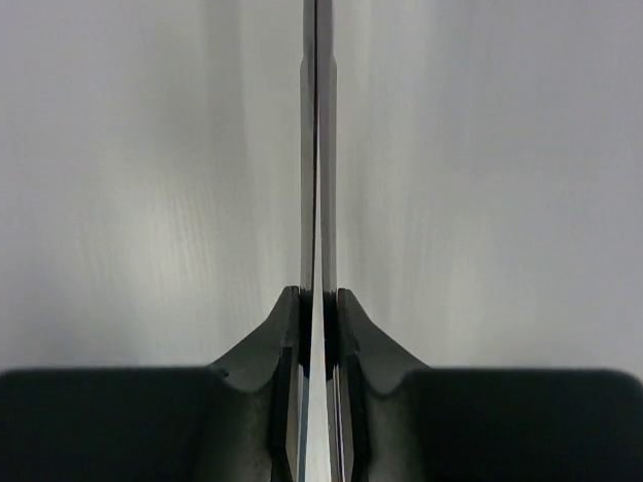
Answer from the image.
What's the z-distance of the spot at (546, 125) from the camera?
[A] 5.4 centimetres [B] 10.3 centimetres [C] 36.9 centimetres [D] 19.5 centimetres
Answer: D
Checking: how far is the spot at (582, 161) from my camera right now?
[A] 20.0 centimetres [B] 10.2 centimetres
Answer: A
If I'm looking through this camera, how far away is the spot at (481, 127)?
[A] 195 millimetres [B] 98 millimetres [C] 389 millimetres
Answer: A
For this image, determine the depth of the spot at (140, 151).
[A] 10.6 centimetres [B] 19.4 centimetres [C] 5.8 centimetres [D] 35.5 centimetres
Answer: B
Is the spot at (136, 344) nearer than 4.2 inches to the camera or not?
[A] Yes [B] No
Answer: B
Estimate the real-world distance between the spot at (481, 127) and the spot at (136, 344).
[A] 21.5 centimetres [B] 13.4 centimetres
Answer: A
